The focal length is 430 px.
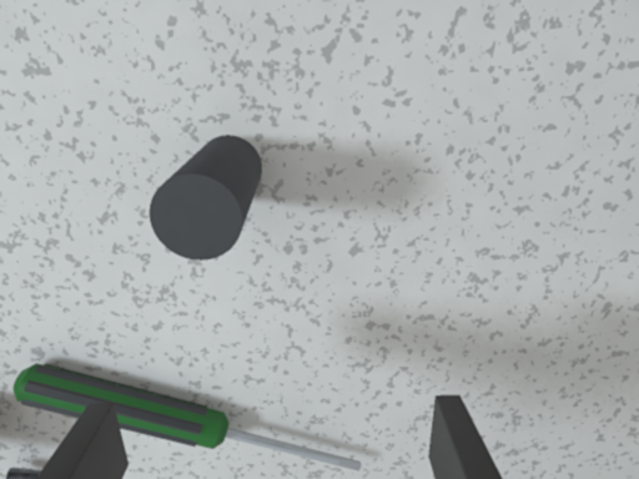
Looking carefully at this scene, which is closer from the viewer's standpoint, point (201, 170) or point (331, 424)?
point (201, 170)

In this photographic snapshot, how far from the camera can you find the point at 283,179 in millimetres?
140

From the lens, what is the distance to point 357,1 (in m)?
0.120

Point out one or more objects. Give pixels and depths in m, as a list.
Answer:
- screwdriver (145, 412): 0.161 m
- cylinder (207, 198): 0.093 m

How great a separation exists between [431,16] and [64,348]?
0.559 ft

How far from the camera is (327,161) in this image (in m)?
0.138

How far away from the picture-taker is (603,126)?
0.446ft

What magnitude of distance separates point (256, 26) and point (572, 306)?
14.7 cm

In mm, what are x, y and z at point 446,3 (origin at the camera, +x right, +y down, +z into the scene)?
(35, -66, 121)

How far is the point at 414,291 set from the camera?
158 mm

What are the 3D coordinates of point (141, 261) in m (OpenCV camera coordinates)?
(-0.062, 0.008, 0.150)

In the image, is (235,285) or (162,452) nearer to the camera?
(235,285)

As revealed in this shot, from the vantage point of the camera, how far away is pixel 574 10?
0.123m

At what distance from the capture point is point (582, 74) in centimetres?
13.0

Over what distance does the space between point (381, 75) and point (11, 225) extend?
5.08 inches

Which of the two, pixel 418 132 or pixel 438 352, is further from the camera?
pixel 438 352

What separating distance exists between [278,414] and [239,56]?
13.7cm

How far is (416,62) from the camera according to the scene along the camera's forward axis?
12.7cm
